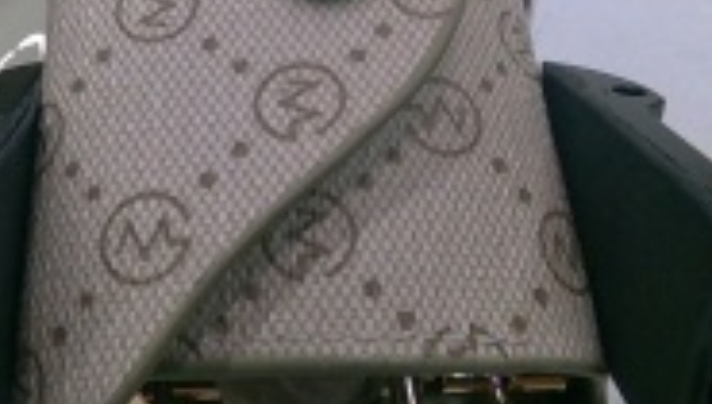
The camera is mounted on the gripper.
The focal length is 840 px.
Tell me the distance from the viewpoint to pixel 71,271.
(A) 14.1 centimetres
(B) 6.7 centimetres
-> (B) 6.7 centimetres
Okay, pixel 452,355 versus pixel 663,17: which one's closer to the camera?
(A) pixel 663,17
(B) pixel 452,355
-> (B) pixel 452,355
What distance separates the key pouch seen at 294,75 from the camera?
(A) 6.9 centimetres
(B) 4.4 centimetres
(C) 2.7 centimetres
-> (A) 6.9 centimetres
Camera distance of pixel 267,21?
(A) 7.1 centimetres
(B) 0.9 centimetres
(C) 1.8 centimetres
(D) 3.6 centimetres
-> (A) 7.1 centimetres
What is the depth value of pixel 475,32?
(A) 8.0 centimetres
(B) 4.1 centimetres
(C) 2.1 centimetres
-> (A) 8.0 centimetres
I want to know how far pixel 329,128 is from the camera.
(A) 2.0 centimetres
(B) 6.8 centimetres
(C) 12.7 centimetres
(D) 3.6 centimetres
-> (B) 6.8 centimetres
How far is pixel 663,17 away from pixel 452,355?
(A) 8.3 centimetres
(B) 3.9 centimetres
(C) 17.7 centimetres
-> (C) 17.7 centimetres
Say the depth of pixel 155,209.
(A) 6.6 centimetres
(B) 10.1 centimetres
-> (A) 6.6 centimetres
